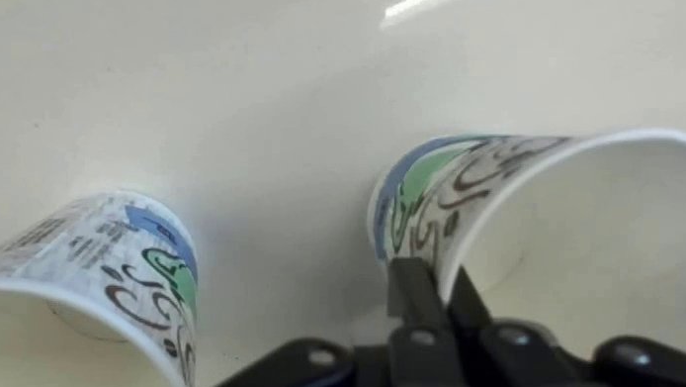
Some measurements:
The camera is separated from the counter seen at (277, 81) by 260mm.
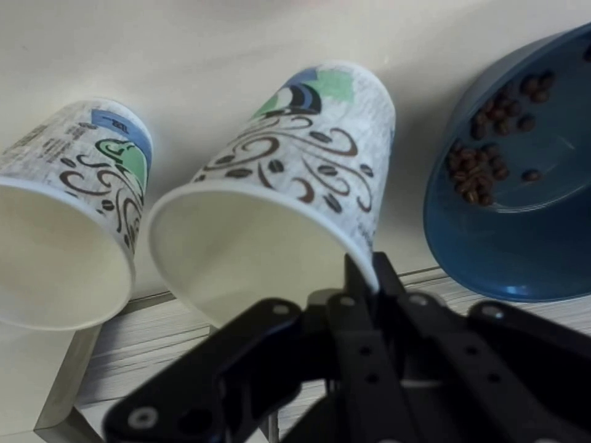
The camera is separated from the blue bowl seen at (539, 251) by 312mm.
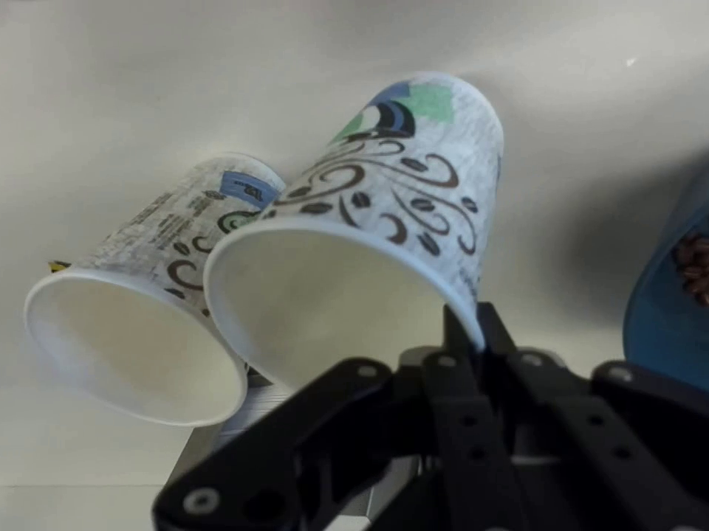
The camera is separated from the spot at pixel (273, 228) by 145mm.
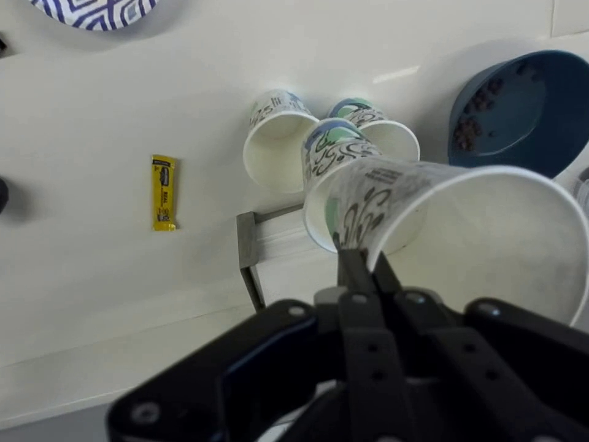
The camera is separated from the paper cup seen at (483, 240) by 221mm.
